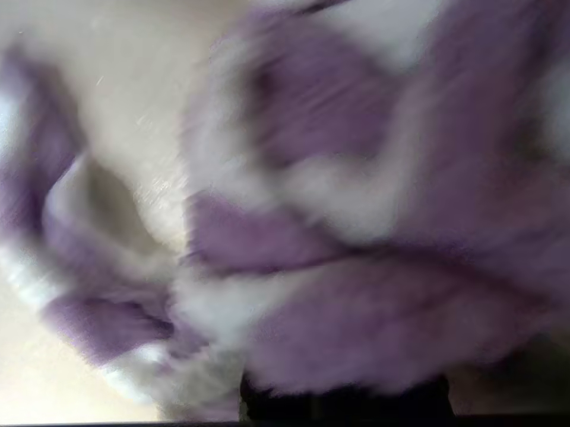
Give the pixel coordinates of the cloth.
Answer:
[355,284]

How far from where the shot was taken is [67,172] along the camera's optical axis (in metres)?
0.123

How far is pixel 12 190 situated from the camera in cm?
11.7

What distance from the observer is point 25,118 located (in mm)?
118

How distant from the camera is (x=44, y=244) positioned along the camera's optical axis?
115 millimetres

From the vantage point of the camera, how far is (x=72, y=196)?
0.397 ft

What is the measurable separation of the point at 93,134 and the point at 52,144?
1.26 inches

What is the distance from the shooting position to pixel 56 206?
0.119 metres

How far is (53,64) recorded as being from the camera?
14.4cm

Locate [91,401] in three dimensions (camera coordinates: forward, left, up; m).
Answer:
(0.175, 0.089, -0.087)

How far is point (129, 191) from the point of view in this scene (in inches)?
5.97

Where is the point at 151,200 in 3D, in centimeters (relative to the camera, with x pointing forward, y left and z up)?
(15.3, 5.3, 0.5)
